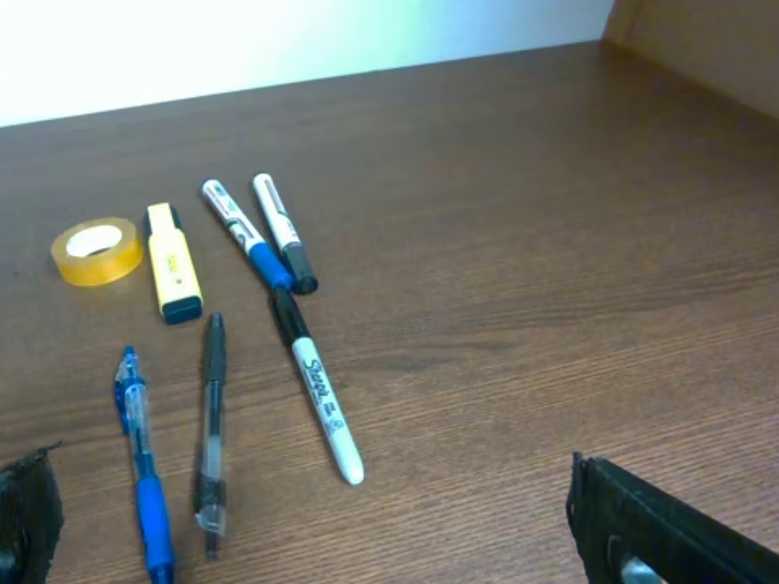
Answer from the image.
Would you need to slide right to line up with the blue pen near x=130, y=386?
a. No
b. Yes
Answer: a
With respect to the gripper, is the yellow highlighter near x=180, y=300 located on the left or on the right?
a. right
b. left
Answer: b
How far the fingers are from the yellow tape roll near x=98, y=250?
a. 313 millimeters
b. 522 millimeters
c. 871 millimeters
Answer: a
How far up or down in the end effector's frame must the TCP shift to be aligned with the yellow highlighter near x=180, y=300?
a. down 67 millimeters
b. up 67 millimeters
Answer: a
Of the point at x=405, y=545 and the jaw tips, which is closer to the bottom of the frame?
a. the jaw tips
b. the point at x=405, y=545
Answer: b
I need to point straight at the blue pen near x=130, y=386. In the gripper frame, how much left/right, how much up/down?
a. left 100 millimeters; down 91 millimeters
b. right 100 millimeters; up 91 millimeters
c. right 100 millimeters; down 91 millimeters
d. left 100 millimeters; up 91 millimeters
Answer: a
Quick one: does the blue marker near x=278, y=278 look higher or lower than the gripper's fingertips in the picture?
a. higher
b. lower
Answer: a
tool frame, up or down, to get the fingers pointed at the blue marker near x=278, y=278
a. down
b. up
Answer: a
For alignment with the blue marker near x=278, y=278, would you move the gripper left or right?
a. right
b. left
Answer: b
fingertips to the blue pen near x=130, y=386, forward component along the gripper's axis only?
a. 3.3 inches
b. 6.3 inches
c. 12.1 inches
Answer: b
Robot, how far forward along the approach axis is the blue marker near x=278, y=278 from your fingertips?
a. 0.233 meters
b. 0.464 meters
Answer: a
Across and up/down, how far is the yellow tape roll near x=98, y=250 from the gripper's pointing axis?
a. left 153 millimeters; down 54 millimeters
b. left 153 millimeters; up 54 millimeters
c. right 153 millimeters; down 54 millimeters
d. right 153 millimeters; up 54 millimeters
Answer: a
